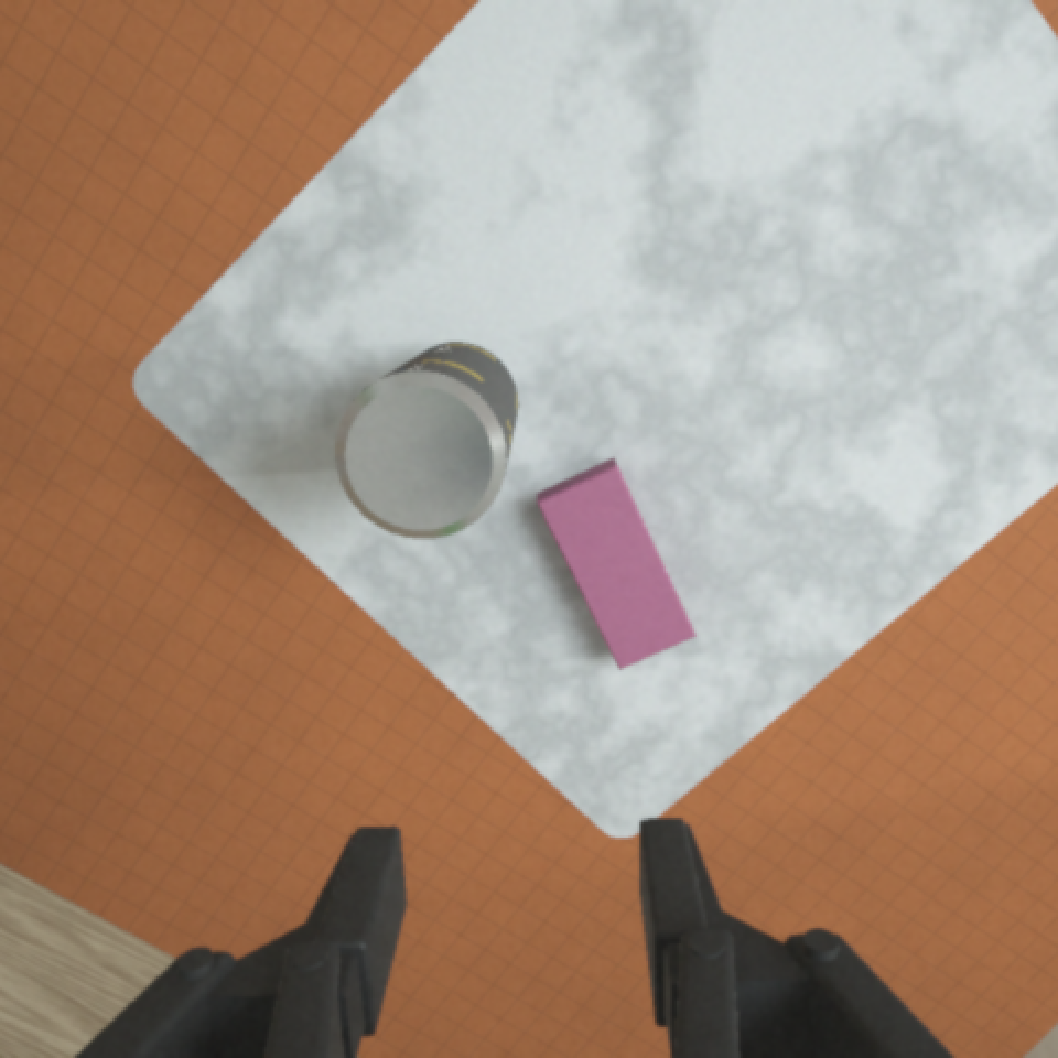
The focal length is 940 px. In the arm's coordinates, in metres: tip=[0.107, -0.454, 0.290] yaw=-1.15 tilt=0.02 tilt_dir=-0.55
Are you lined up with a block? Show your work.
Block: at (616, 563)
Where the gripper would land: (537, 489)
Error right in the picture ≈ 0.034 m
Error up in the picture ≈ -0.029 m
Picture right, in the arm's axes = (cos(yaw), sin(yaw)) = (cos(-1.15), sin(-1.15)) = (0.408, -0.913)
Picture up, in the arm's axes = (-sin(yaw), cos(yaw)) = (0.913, 0.408)
Move = error right × picture right + error up × picture up = 0.034 × (0.408, -0.913) + (-0.029) × (0.913, 0.408) = (-0.013, -0.043) m
Target = tip + move = (0.107, -0.454) + (-0.013, -0.043) = (0.094, -0.497) m
Length of the move = √((-0.013)² + (-0.043)²) = 0.045 m
Lined up (within 0.02 m)? 0.045 ≥ 0.02, so no
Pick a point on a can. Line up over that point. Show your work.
Can: at (428, 441)
Where the gripper would land: (537, 489)
Error right in the picture ≈ -0.029 m
Error up in the picture ≈ 0.047 m
Picture right, in the arm's axes = (cos(yaw), sin(yaw)) = (cos(-1.15), sin(-1.15)) = (0.408, -0.913)
Picture up, in the arm's axes = (-sin(yaw), cos(yaw)) = (0.913, 0.408)
Move = error right × picture right + error up × picture up = -0.029 × (0.408, -0.913) + 0.047 × (0.913, 0.408) = (0.031, 0.046) m
Target = tip + move = (0.107, -0.454) + (0.031, 0.046) = (0.138, -0.408) m
Length of the move = √(0.031² + 0.046²) = 0.055 m
Lined up before moving (within 0.02 m)? 0.055 ≥ 0.02, so no
